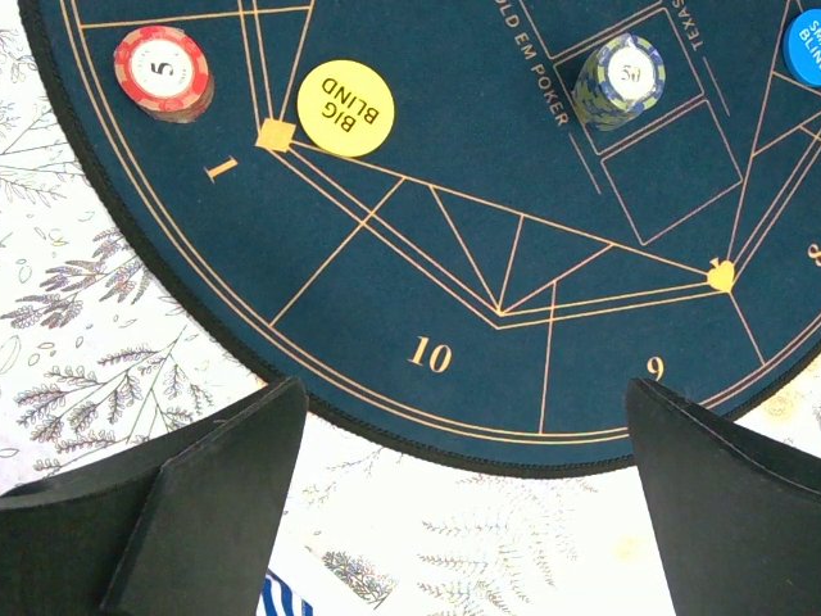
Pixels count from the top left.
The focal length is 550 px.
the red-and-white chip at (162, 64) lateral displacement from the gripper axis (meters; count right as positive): -0.148
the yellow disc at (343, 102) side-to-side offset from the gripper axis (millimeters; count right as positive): -69
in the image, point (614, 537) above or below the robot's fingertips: below
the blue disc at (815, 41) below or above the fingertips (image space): above
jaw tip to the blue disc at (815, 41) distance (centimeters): 38.1
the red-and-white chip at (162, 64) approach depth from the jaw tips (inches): 6.9
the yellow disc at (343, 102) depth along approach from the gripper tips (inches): 7.7
